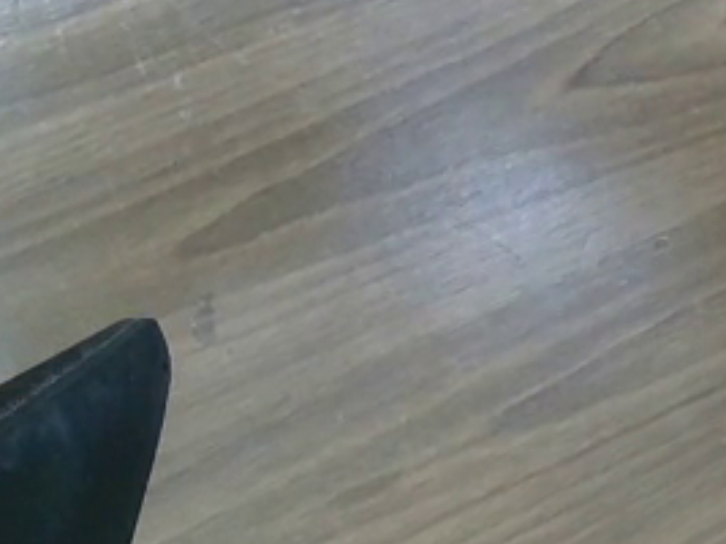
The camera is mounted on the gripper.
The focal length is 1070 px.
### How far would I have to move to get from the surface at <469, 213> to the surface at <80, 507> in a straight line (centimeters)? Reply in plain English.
I get 14.3 centimeters.

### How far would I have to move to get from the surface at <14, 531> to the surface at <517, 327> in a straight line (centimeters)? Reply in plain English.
I get 16.7 centimeters.

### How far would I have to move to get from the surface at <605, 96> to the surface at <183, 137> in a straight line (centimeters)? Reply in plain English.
I get 9.9 centimeters.

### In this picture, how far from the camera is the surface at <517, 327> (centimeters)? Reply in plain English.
It's 26.2 centimeters away.

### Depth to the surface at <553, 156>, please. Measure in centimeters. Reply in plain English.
The camera is 25.3 centimeters from the surface at <553, 156>.

